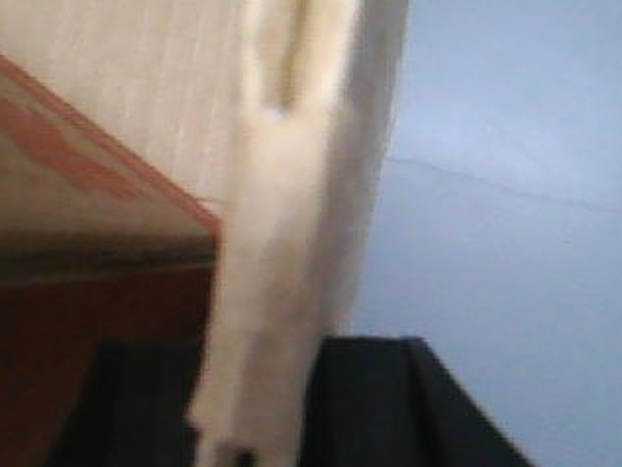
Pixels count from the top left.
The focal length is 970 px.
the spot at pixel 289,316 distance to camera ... 8.5 cm
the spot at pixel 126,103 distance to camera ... 24.5 cm
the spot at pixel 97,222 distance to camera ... 14.3 cm
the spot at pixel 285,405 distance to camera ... 8.7 cm
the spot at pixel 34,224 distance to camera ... 12.6 cm
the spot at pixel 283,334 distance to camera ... 8.5 cm
